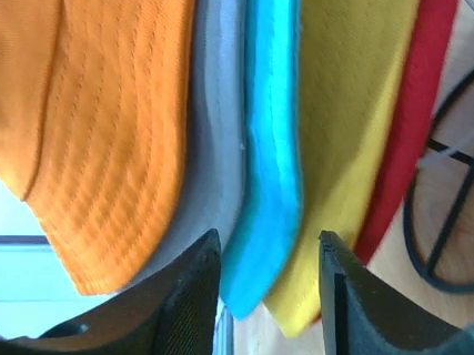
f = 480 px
> From the camera's point of view, which way should the gripper move to get away from the orange hat at (12, 20), right or left?
Right.
> Would a leftward sideways sweep of the gripper, in the camera's view, be the direction that could clip the orange hat at (12, 20)?
Yes.
